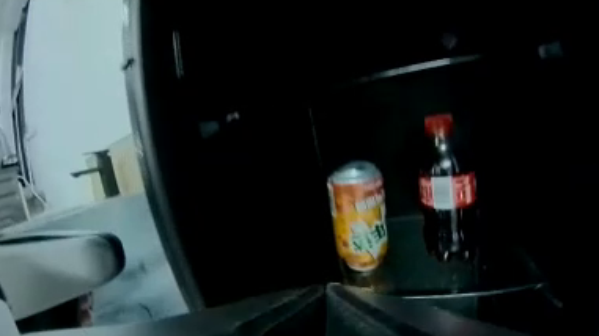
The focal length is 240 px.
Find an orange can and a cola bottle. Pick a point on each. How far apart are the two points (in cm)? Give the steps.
Orange can: at (356, 215), depth ≈ 25.5 cm
Cola bottle: at (445, 189), depth ≈ 22.5 cm
Difference in the image plane ≈ 9.4 cm
Depth difference = 25.5 - 22.5 = 3.0 cm
Straight-line distance = √(difference in the image plane² + depth difference²) = √(9.4² + 3.0²) = 9.9 cm
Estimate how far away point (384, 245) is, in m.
0.273
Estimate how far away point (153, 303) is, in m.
0.556
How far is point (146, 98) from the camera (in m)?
0.176
